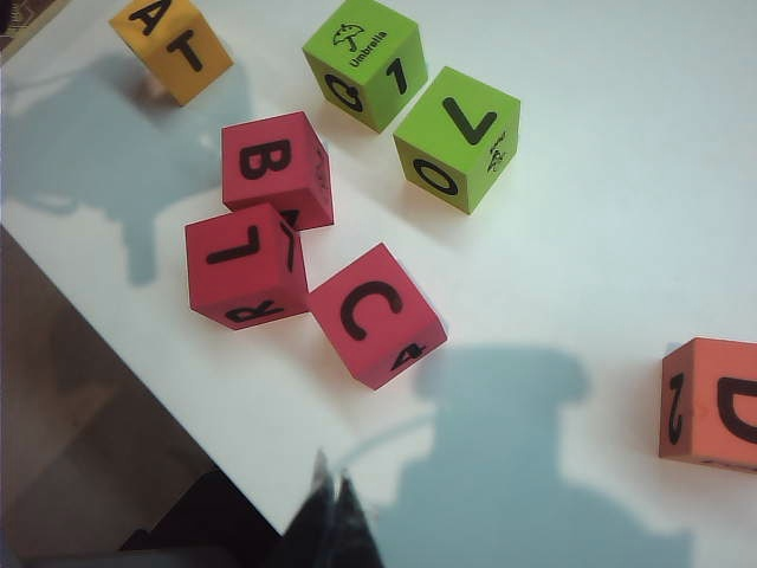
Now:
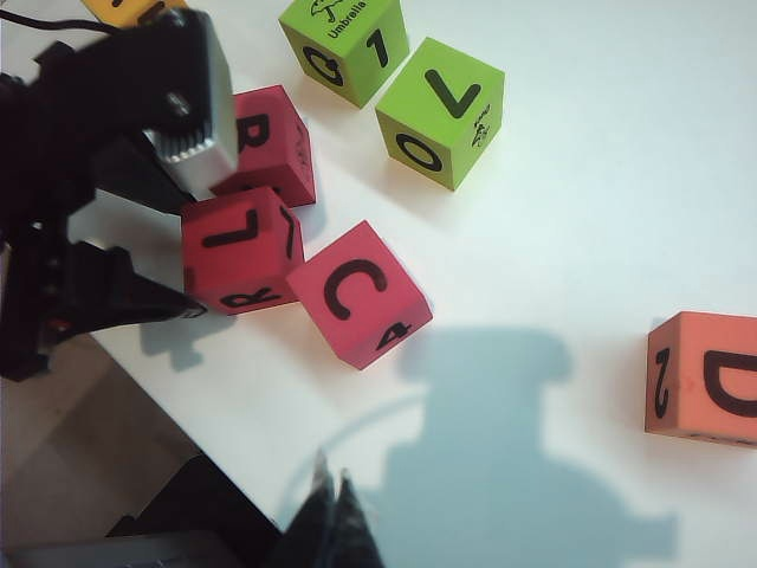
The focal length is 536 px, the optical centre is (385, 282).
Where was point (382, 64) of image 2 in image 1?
[401, 91]
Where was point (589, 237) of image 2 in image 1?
[603, 261]
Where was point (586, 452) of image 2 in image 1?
[599, 476]
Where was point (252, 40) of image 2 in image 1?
[276, 67]
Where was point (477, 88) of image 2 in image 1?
[493, 115]
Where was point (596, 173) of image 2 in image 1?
[611, 198]
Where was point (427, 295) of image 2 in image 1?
[442, 316]
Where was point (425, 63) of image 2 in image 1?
[443, 91]
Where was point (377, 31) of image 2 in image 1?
[397, 60]
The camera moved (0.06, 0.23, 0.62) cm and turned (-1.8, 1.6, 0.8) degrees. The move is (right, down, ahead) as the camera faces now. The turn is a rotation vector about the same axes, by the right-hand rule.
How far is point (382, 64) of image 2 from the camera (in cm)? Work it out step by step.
Same point in image 1: (401, 91)
Lens distortion: small
Corrected for the turn = (401, 91) rotated by (1.8, -1.6, -0.8) degrees = (383, 72)
Disparity in y = 72 - 64 = 8 px, too small to triangulate
Estimated depth ≈ 33.6 cm
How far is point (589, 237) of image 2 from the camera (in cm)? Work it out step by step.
Same point in image 1: (603, 261)
Lens distortion: small
Corrected for the turn = (603, 261) rotated by (1.8, -1.6, -0.8) degrees = (586, 242)
Disparity in y = 242 - 237 = 5 px, too small to triangulate
Estimated depth ≈ 29.8 cm
